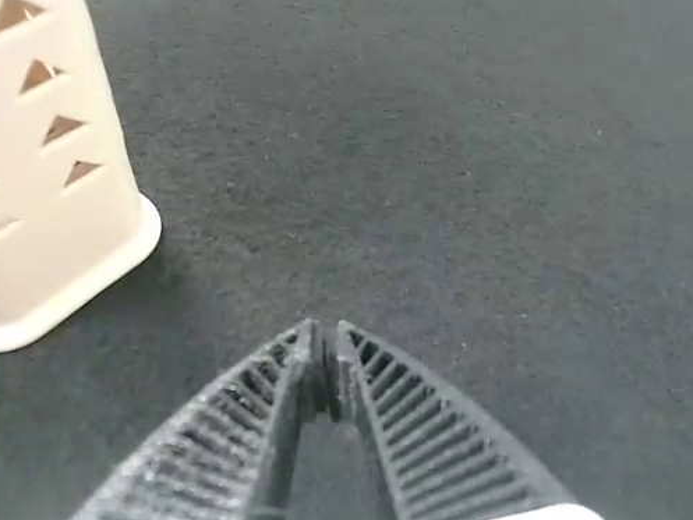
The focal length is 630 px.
The spot at [321, 145] is how far from the camera? Give it in mm. Answer in a sentence. Answer: It's roughly 245 mm from the lens.
The spot at [176, 512] or the spot at [618, 476]: which one is farther away from the camera? Answer in a sentence. Answer: The spot at [618, 476], it's more distant.
Could you estimate how far the spot at [580, 477] is from the camera? Give it in mm. Answer in a sentence. Answer: I'd say 175 mm.
Which is nearer to the camera, would you say: the spot at [437, 116] or the spot at [7, 502]? Answer in a sentence. Answer: The spot at [7, 502] is nearer the lens.
Looking at this photo, what's the depth of the spot at [462, 66]? Give it in mm. Tell me briefly. Answer: Around 275 mm.
Distance, the spot at [176, 512] to the spot at [437, 116]? Give it in mm. Tell me briefly. Answer: Around 203 mm, point to point.
Based on this photo, what's the distance between the spot at [580, 477] and the spot at [7, 502]? Give it in mm. Tell me briefly. Answer: Close to 153 mm.
